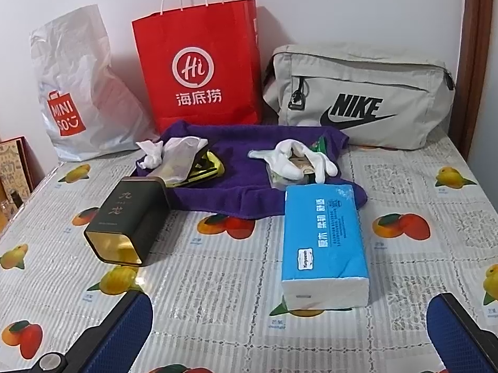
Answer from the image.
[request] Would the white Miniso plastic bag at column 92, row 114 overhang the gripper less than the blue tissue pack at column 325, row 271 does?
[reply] no
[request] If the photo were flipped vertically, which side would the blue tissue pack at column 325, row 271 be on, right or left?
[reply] right
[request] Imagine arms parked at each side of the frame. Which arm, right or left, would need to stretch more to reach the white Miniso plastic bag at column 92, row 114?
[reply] right
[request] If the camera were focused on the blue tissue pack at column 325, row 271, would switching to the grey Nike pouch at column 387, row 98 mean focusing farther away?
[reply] yes
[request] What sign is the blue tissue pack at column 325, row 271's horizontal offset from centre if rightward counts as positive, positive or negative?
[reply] positive
